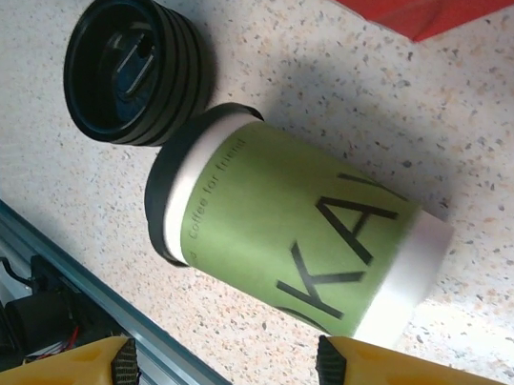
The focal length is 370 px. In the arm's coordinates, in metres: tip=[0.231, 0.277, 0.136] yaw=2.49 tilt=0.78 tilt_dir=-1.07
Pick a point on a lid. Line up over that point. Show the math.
Lid: pixel (139, 67)
Going straight down, the gripper lands at: (332, 290)
Offset right in the image ~ -0.143 m
Offset up in the image ~ 0.102 m
Image right, in the arm's axes = (cos(yaw), sin(yaw)) = (cos(2.49), sin(2.49)) = (-0.795, 0.606)
Image up, in the arm's axes = (-sin(yaw), cos(yaw)) = (-0.606, -0.795)
Move = offset right * image right + offset up * image up = -0.143 * (-0.795, 0.606) + 0.102 * (-0.606, -0.795) = (0.052, -0.168) m
Goal = tip + move = (0.231, 0.277) + (0.052, -0.168) = (0.283, 0.109) m
Length of the move = sqrt(0.052**2 + (-0.168)**2) = 0.176 m
Already lined up (within 0.02 m)? 0.176 >= 0.02, so no
